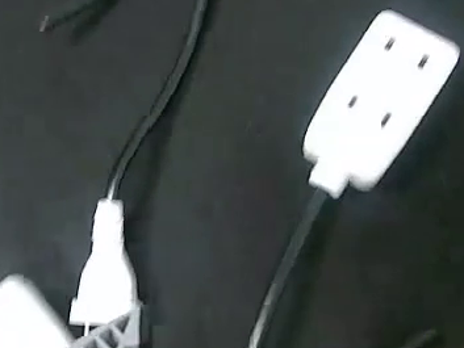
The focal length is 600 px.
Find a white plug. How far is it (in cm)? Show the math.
Location: (385, 87)
Edge pixels: (321, 186), (423, 29)
Size in pixels = sqrt((423 - 321)^2 + (186 - 29)^2) = 187 px
Physical size ≈ 5.9 cm
Distance from the camera = focal length * physical size / size in pixels = 600 * 5.9 / 187 = 18.9 cm
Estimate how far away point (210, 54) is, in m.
0.218
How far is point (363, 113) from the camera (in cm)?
18.9
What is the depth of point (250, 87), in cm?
21.4
